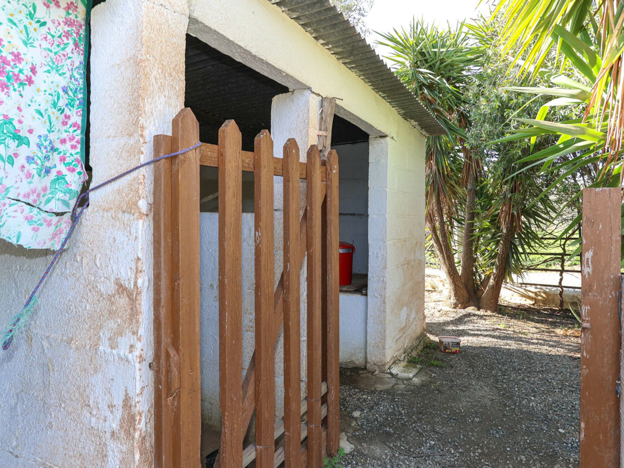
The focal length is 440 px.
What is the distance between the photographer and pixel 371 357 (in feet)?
15.1

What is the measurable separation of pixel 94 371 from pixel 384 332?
3.24m

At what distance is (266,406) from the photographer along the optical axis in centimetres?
225

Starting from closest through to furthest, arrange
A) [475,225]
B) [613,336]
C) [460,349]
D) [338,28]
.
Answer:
1. [613,336]
2. [338,28]
3. [460,349]
4. [475,225]

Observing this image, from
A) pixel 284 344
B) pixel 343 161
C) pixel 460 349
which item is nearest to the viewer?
pixel 284 344

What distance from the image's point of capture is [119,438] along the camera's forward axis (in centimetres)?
175

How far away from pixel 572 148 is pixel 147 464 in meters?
3.39

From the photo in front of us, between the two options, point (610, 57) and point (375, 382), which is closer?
point (610, 57)

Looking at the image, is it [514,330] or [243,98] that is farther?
[514,330]

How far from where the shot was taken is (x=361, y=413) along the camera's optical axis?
12.0 feet

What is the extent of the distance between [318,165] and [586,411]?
1.79 metres

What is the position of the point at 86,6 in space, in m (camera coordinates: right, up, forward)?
(-0.95, 0.96, 1.86)

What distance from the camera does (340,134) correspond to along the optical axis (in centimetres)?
575

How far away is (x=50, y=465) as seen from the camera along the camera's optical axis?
1.98 m

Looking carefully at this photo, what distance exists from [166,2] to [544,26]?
8.48 feet

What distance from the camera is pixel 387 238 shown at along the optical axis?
4.63m

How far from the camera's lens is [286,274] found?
2366 millimetres

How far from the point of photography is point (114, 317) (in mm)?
1777

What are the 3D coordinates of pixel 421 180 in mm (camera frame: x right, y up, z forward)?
(1514, 737, 6031)

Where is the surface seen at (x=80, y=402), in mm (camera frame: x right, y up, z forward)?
(-988, -717, 1872)

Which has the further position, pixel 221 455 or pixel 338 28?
pixel 338 28

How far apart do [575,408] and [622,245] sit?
155 centimetres

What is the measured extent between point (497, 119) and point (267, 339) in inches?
233
